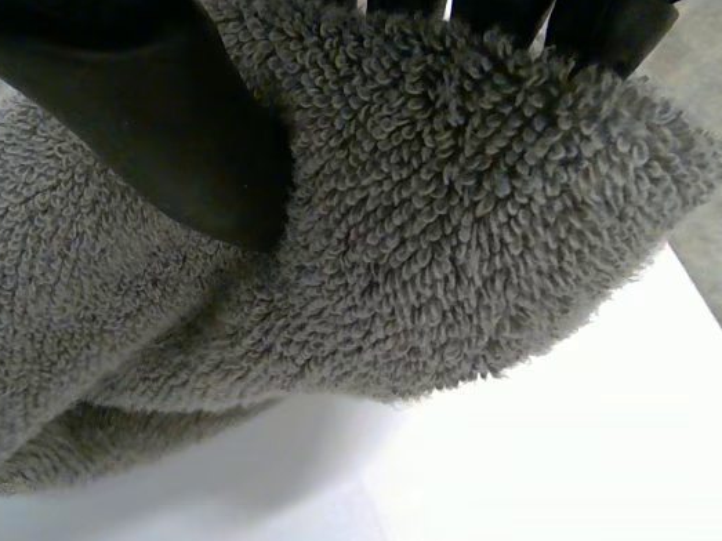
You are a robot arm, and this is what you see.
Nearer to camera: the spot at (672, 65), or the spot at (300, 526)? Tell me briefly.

The spot at (300, 526) is closest.

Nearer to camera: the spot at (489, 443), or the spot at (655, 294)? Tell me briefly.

The spot at (489, 443) is closest.

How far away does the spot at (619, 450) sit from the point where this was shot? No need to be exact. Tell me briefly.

0.41 m or so.

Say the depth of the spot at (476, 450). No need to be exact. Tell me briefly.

0.36 m, roughly.

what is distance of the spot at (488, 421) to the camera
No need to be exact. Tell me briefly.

Looks like 0.37 m.

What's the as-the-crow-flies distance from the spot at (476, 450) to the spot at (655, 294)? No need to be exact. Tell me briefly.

Best guess: 0.31 m.

